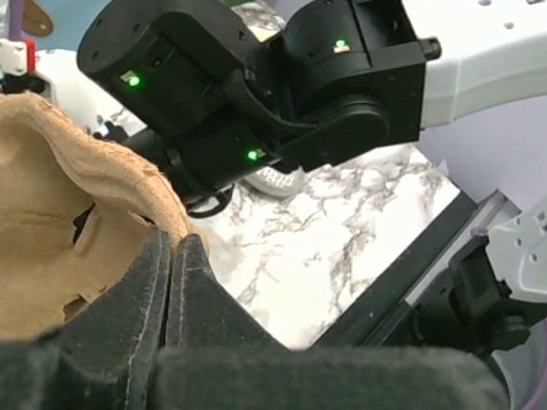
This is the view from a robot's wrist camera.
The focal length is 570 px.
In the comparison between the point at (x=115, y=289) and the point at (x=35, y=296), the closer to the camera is the point at (x=115, y=289).
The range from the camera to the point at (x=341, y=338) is 58.0 centimetres.
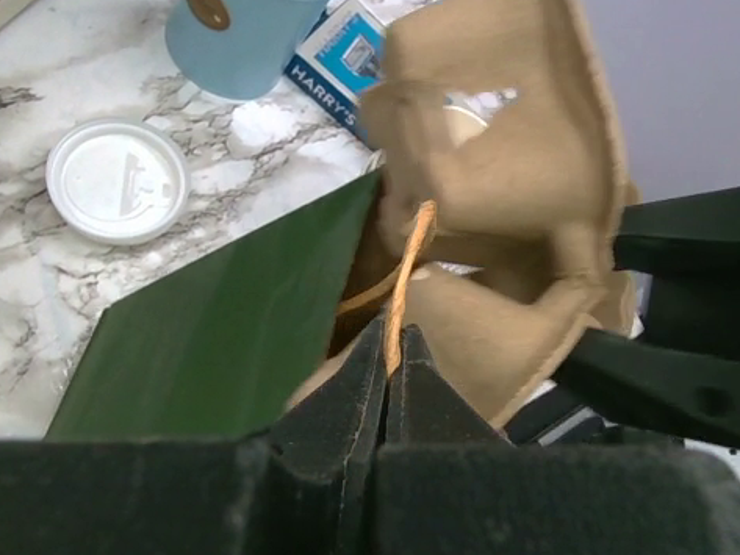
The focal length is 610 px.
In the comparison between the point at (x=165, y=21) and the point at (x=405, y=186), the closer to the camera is the point at (x=405, y=186).
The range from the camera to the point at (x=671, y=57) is 66.2 centimetres.
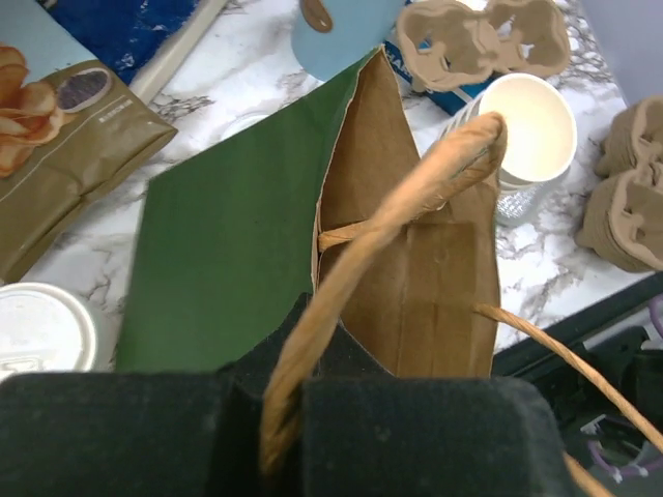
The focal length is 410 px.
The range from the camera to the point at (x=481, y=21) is 45.3 centimetres.
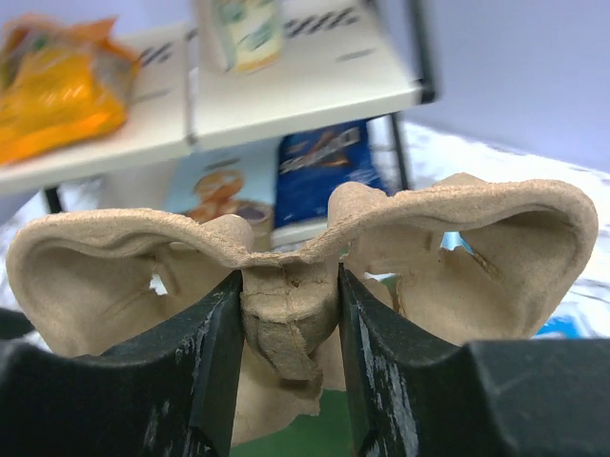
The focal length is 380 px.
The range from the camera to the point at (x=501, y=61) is 52.9 centimetres.
